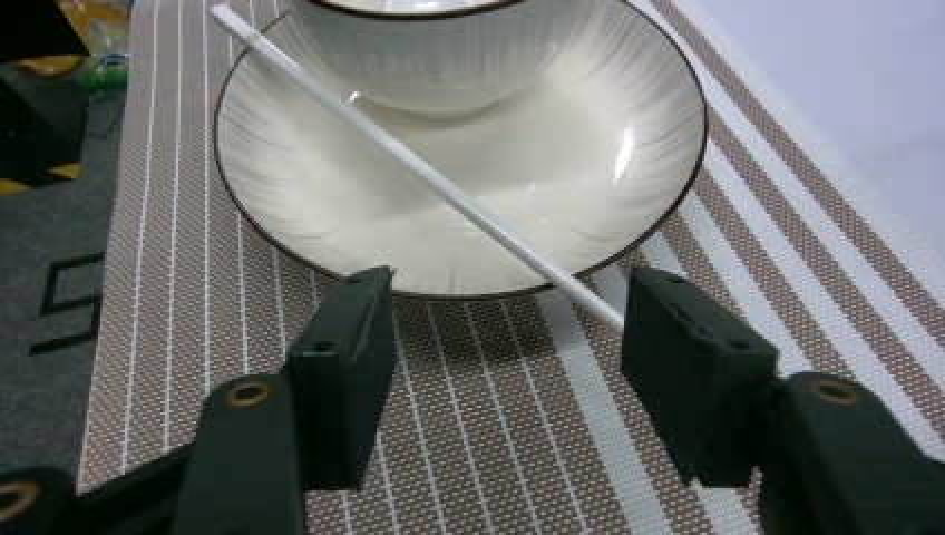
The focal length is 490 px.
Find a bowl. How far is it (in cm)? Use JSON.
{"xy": [435, 59], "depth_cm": 14.9}
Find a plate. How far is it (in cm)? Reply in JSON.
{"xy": [576, 159], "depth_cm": 20.2}
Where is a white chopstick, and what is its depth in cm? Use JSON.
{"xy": [235, 25], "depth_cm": 19.3}
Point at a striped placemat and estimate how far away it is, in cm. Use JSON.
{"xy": [520, 451], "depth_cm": 14.6}
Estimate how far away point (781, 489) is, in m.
0.06
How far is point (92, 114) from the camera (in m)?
1.18
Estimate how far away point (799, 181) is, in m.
0.20
